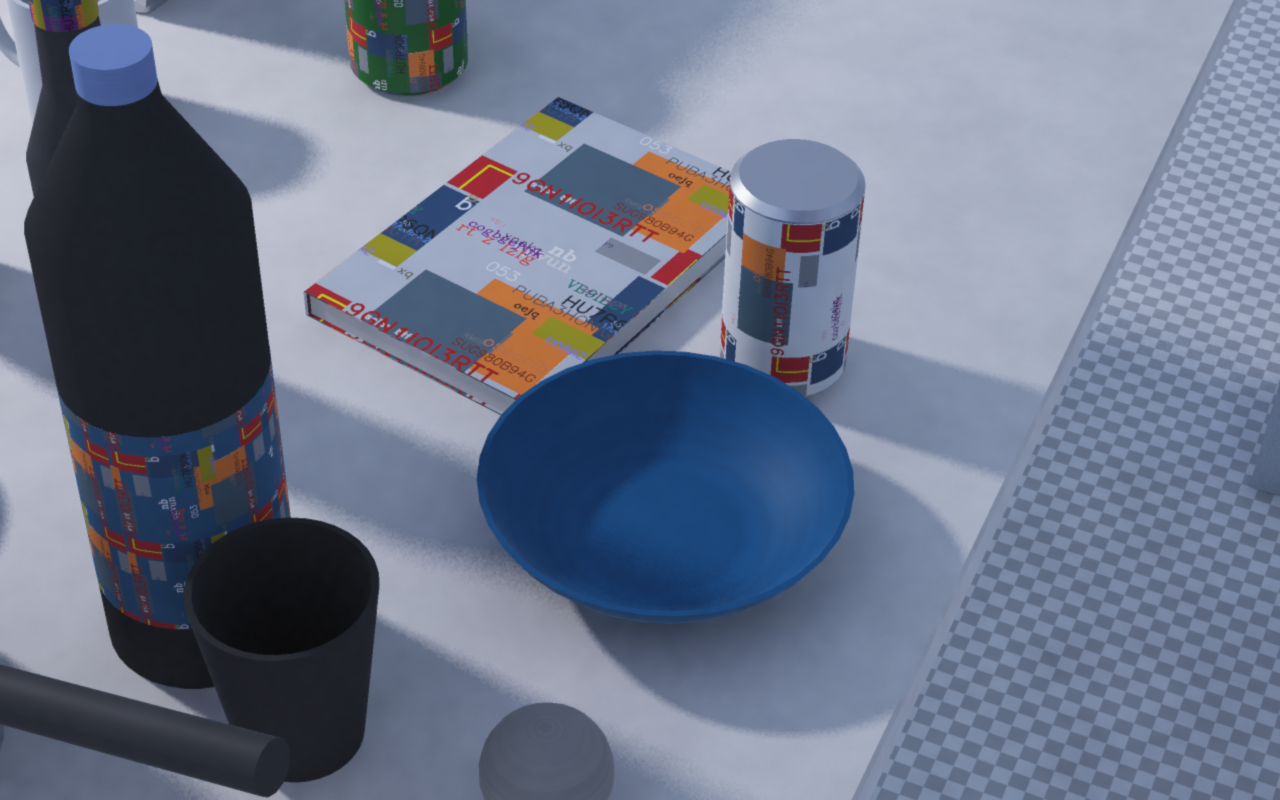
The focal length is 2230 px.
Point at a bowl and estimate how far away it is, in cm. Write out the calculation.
Position in the image: (665, 485)
Edges: (477, 479), (853, 494)
Apparent size = √((853 - 477)² + (494 - 479)²) = 376 px
True size ≈ 17.6 cm
Distance from the camera = focal length · true size / apparent size = 2230 · 17.6 / 376 = 104.4 cm
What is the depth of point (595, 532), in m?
1.067
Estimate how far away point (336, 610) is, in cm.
96.5
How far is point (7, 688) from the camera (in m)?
0.835
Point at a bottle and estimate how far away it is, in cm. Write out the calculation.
Position in the image: (153, 346)
Edges: (55, 377), (267, 333)
Apparent size = √((267 - 55)² + (377 - 333)²) = 217 px
True size ≈ 8.5 cm
Distance from the camera = focal length · true size / apparent size = 2230 · 8.5 / 217 = 87.4 cm
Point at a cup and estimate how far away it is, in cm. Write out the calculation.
Position in the image: (289, 612)
Edges: (197, 640), (371, 657)
Apparent size = √((371 - 197)² + (657 - 640)²) = 175 px
True size ≈ 7.3 cm
Distance from the camera = focal length · true size / apparent size = 2230 · 7.3 / 175 = 93.0 cm
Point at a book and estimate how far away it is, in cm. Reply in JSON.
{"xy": [533, 257], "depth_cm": 119.9}
